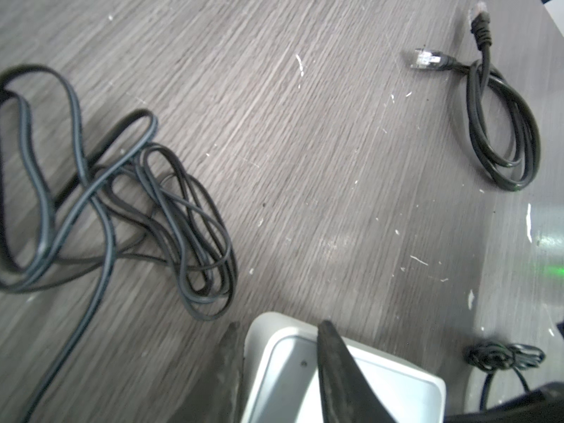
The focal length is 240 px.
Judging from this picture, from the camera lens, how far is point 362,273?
13.7 centimetres

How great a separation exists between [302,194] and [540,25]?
0.398 metres

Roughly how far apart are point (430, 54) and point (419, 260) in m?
0.136

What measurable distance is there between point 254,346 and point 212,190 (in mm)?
63

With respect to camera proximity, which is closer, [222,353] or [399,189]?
[222,353]

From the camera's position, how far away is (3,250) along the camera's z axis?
0.077m

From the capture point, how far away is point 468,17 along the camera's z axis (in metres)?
0.217

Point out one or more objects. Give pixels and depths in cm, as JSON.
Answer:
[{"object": "short coil", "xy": [509, 185], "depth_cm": 19.9}]

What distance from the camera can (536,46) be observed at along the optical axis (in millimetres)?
270

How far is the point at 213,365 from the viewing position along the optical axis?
0.071m

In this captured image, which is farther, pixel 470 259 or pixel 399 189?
pixel 470 259

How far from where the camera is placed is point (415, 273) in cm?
15.5

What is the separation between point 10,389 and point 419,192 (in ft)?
0.696

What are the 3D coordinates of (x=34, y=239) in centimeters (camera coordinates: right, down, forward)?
(-8.6, 0.9, 8.1)

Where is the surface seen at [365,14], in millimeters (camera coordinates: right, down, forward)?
(57, -128, 160)

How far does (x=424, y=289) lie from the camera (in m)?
0.156

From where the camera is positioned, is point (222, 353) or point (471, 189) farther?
point (471, 189)

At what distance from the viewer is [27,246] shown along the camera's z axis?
0.263ft
